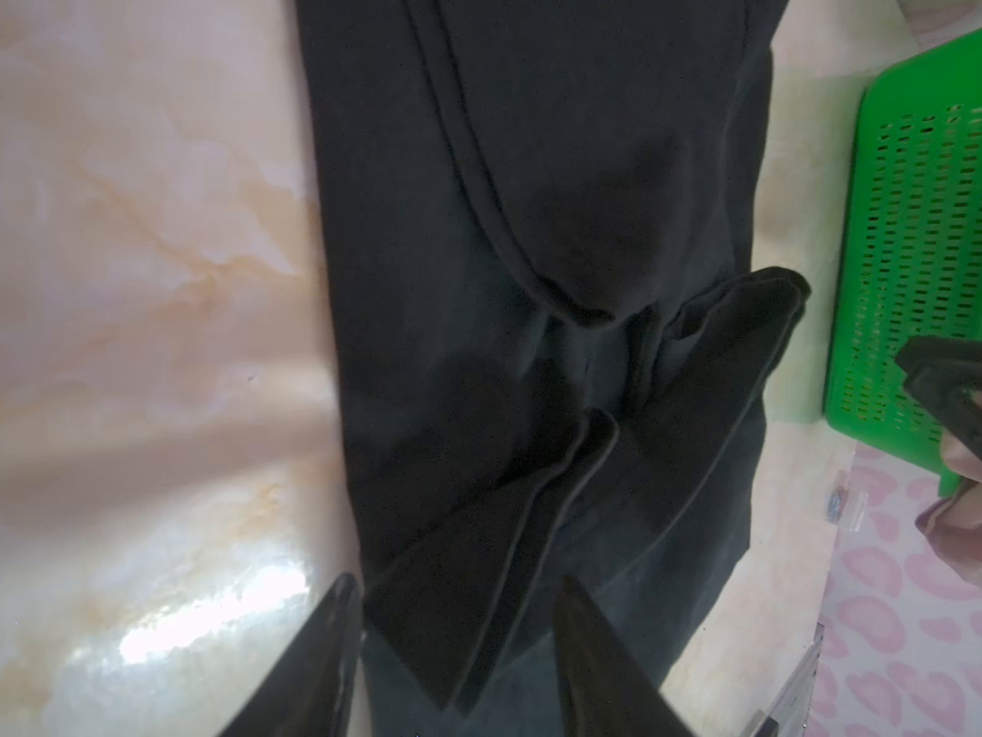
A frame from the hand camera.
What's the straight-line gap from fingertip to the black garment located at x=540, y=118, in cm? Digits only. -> 12.4
